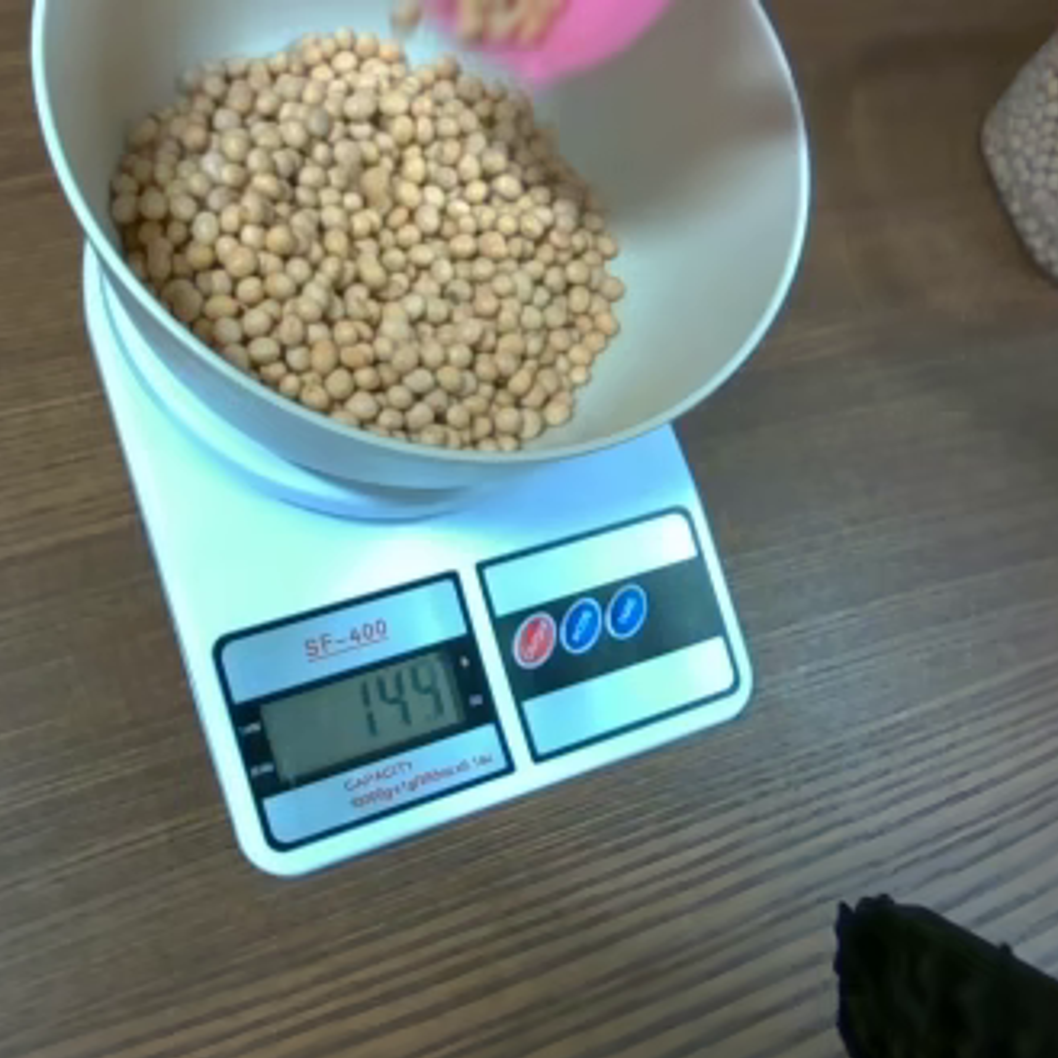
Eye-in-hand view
The width across the display works out to 2 cm.
From where the picture was taken, the white bowl is about 26 cm away.
The maximum extent of the display is roughly 5 cm.
